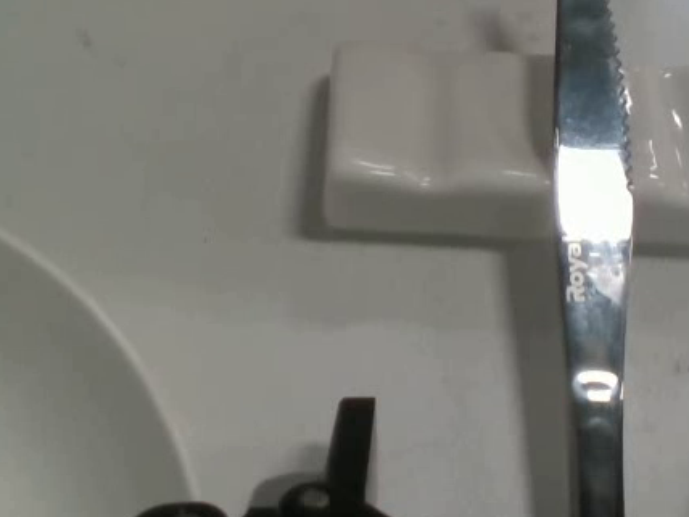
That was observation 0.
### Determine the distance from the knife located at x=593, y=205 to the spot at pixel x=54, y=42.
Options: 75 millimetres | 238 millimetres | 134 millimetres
134 millimetres

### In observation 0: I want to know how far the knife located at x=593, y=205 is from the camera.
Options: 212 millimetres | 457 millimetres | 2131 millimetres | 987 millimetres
212 millimetres

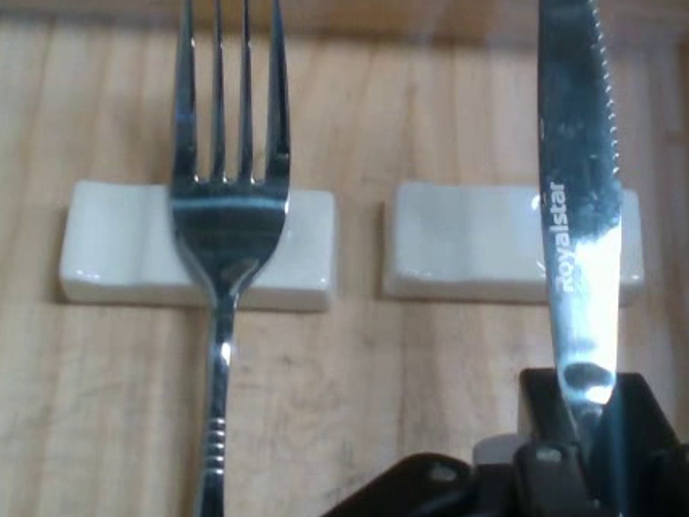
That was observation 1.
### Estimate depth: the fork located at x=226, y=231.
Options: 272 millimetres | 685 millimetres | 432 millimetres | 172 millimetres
272 millimetres

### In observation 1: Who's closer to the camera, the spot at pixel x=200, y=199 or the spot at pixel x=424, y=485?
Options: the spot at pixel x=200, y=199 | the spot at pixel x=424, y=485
the spot at pixel x=424, y=485

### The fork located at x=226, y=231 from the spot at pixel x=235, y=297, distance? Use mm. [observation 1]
19 millimetres

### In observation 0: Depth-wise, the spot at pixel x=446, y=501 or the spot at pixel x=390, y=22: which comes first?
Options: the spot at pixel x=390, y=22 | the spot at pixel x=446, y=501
the spot at pixel x=446, y=501

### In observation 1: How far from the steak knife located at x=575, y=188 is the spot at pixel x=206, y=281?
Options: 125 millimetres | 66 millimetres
125 millimetres

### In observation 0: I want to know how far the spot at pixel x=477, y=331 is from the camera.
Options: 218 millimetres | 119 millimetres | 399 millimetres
218 millimetres

